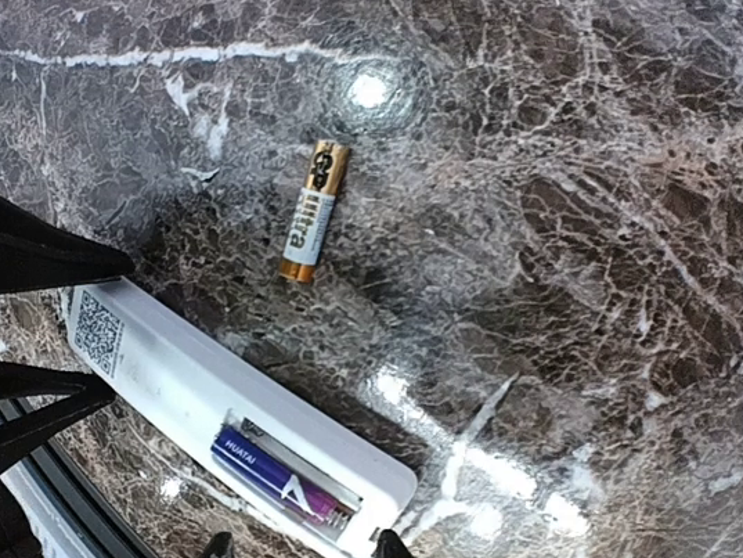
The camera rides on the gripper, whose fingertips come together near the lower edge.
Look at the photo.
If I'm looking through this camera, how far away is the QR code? ~6.8 inches.
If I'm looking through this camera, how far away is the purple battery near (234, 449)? ~5.6 inches.
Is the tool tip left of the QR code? No.
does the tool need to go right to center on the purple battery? No.
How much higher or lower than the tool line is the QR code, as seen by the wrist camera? Up: 0.3 inches.
